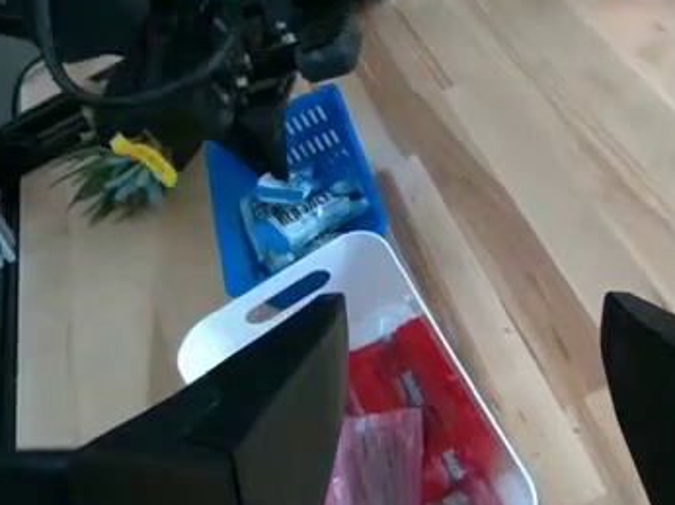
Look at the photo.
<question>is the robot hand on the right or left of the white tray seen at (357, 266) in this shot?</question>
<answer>Right.</answer>
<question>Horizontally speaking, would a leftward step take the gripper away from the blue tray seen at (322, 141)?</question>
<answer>No.</answer>
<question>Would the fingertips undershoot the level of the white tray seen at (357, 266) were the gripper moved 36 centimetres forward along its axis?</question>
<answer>No.</answer>
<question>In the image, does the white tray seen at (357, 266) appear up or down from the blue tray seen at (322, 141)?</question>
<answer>Down.</answer>
